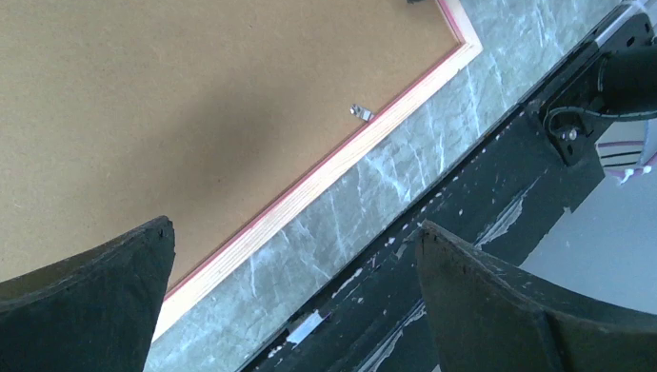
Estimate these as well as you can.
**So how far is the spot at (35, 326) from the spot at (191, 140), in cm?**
19.6cm

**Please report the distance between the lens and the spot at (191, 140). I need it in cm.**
25.7cm

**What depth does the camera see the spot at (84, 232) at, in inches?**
9.2in

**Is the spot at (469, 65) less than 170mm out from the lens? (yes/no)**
No

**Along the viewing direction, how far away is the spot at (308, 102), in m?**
0.292m

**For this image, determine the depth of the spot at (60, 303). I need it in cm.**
8.0cm

